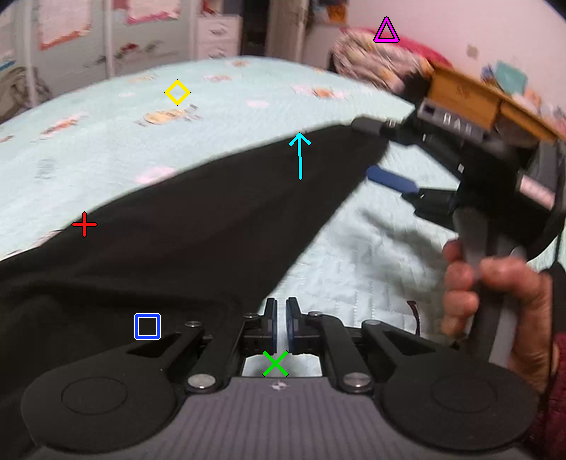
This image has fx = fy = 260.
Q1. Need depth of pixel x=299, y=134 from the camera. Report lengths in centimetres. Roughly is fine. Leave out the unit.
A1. 40

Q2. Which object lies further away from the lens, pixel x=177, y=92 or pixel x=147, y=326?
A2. pixel x=177, y=92

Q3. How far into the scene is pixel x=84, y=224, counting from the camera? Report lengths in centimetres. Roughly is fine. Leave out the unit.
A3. 21

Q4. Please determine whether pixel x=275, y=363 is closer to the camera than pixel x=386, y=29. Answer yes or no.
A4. yes

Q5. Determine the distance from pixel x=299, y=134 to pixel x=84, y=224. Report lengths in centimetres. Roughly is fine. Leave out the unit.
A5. 33

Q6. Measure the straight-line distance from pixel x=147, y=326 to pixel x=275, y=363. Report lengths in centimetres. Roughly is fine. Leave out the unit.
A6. 9

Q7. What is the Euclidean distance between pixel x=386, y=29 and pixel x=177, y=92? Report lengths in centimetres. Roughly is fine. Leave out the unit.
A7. 200

